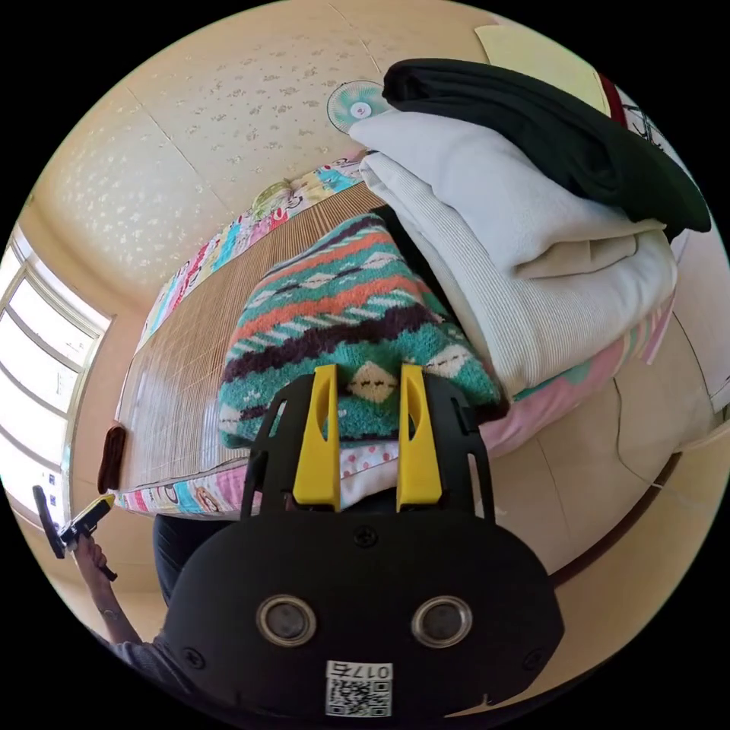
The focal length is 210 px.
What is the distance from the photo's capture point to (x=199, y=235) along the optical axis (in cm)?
113.1

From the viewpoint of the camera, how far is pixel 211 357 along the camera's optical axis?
0.450 metres

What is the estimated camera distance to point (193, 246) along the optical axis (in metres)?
1.180

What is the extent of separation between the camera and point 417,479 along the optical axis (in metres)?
0.065

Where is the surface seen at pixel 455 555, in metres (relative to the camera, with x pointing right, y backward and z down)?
(0.022, -0.039, 0.045)

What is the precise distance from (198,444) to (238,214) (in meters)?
1.627

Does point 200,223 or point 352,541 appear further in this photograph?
point 200,223

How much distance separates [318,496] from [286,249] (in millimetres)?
689

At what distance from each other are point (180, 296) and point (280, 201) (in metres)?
0.751

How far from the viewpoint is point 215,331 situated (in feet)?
1.660

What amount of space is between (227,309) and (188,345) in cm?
18.4

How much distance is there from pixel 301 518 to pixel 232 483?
329mm

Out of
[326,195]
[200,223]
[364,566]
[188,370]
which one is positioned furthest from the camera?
[200,223]

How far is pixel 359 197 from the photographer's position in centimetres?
57.9

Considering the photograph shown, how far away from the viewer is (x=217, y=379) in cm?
39.4

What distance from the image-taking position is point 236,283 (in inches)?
23.46

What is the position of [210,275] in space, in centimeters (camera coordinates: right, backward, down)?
(-72.3, -77.7, -45.0)

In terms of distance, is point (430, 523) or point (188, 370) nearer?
point (430, 523)

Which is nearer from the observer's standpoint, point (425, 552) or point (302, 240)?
point (425, 552)

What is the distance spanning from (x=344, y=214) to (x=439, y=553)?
2.406ft

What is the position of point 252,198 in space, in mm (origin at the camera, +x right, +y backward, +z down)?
(-797, -1078, -1218)

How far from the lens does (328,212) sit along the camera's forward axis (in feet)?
1.950

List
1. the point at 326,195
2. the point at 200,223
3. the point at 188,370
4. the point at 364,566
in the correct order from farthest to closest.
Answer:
the point at 200,223 > the point at 326,195 > the point at 188,370 > the point at 364,566
